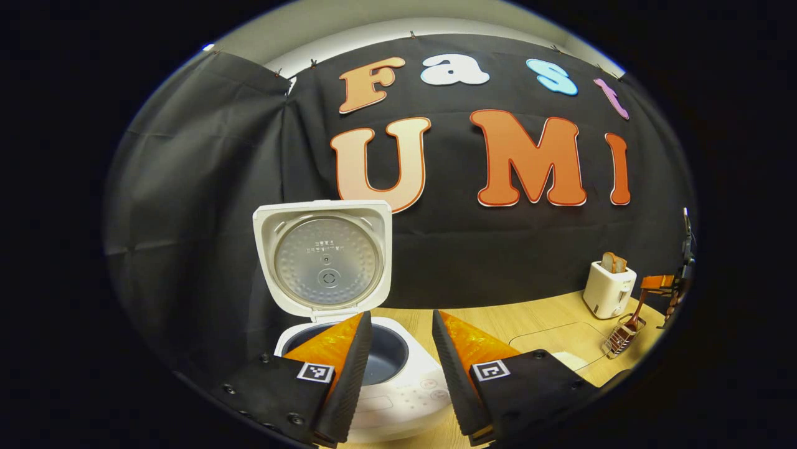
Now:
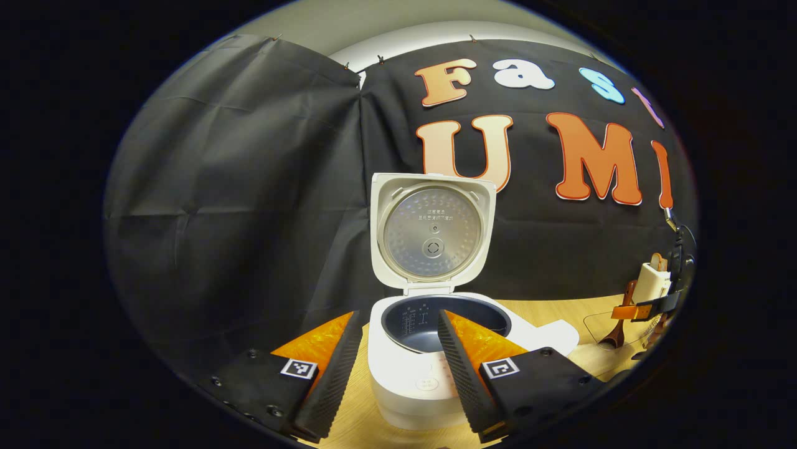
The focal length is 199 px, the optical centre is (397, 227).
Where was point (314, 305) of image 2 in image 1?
[251, 326]
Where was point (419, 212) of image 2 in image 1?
[306, 245]
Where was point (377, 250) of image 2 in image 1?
[273, 284]
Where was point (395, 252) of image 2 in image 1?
[291, 285]
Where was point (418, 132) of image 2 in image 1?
[332, 143]
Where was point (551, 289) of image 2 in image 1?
[485, 297]
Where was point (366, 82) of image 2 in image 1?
[294, 88]
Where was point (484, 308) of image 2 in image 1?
[385, 335]
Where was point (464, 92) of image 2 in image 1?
[384, 94]
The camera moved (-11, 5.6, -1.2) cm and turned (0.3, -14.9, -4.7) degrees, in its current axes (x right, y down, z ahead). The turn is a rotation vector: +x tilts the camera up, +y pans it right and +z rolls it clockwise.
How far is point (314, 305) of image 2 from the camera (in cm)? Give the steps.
Match in image 1: (251, 326)
Lens distortion: too large to triangulate
Depth ≈ 58.6 cm
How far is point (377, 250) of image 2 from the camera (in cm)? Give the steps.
Match in image 1: (273, 284)
Lens distortion: too large to triangulate
Depth ≈ 34.9 cm
